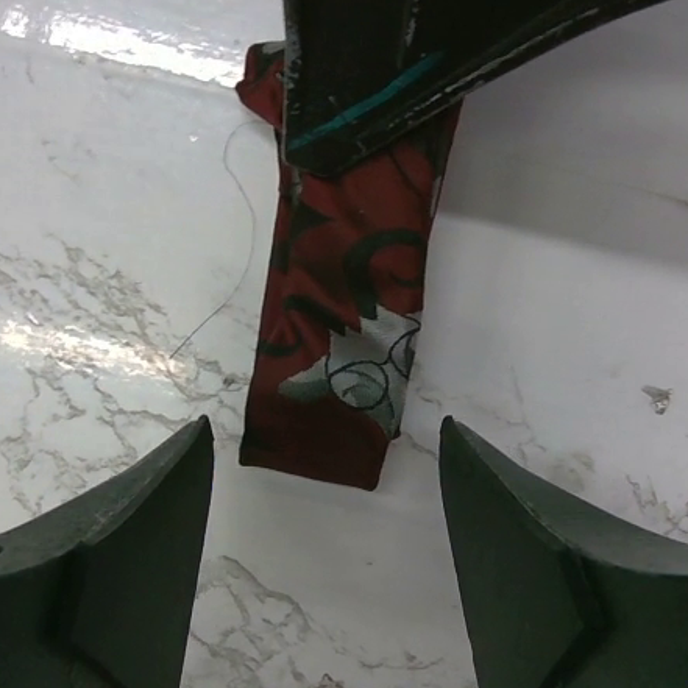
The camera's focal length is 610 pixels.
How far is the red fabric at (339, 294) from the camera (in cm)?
14.0
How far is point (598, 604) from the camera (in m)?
0.06
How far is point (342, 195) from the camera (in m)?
0.14
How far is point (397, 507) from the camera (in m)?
0.17
